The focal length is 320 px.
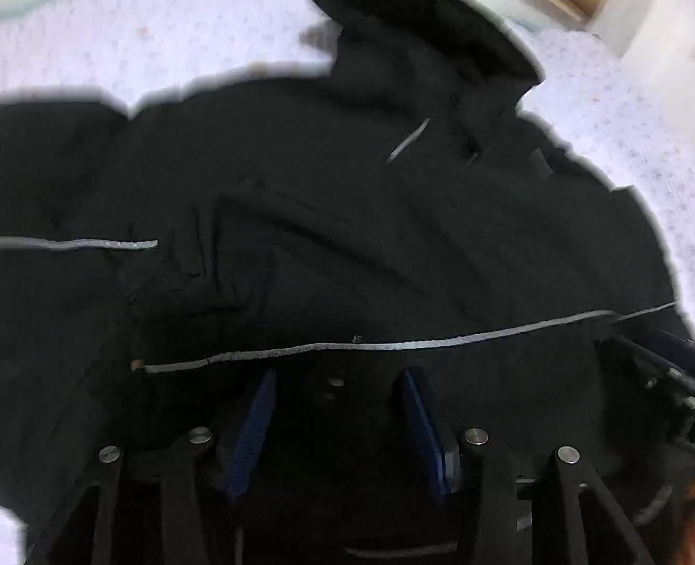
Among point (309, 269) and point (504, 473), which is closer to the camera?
point (504, 473)

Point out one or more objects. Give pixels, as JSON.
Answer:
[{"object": "black jacket", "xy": [349, 226]}, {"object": "bed", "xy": [115, 44]}]

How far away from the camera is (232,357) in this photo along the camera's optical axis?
0.123 m

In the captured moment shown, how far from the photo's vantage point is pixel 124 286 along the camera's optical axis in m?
0.126

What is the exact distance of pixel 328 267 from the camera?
14.3 centimetres

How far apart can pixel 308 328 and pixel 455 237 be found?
0.087 metres

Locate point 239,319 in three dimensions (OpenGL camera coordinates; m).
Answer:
(-0.046, -0.015, -0.129)

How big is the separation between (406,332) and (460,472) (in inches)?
3.04

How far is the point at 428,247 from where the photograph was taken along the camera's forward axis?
15.5 cm

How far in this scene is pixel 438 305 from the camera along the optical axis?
0.487 feet

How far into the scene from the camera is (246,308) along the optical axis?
13.1cm

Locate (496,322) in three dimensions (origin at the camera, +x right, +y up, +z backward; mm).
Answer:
(77, -20, -152)

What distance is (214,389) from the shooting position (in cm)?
11.6

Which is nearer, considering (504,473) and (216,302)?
(504,473)

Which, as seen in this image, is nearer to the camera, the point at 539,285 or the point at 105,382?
the point at 105,382

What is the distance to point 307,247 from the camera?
14.4 cm

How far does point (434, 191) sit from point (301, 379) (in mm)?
118

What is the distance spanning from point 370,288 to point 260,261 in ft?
0.166
